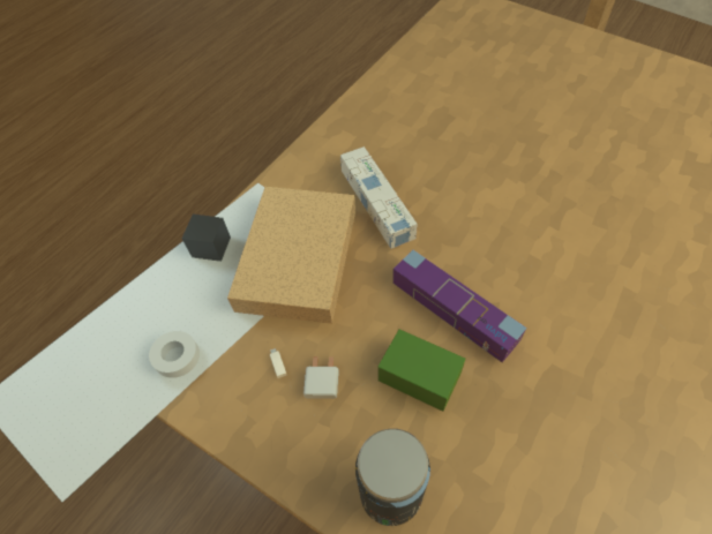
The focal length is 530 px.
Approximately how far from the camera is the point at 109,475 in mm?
1304

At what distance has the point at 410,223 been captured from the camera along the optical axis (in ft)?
2.72

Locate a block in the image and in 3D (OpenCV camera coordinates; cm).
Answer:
(207,238), at (-22.5, -4.3, 81.5)

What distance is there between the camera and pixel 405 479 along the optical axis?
503mm

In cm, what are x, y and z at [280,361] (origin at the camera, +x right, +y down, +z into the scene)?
(-10.4, 13.3, 73.6)

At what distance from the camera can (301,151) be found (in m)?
0.98

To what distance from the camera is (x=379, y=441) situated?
52.6 cm

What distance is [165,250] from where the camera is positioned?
5.568ft

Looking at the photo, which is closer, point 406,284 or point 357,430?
point 357,430

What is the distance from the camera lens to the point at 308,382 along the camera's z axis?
0.71 metres

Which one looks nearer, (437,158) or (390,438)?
(390,438)

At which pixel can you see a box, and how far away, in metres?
(420, 369), 0.675 metres

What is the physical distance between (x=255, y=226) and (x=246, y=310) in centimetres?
13.7

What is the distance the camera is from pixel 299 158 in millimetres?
975

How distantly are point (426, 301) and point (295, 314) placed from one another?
0.19 m

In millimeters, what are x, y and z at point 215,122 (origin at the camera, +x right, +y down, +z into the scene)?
(-523, -537, 2032)

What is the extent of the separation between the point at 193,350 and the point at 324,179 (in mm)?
379

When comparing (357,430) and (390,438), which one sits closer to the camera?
(390,438)

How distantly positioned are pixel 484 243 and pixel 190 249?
46.5 cm
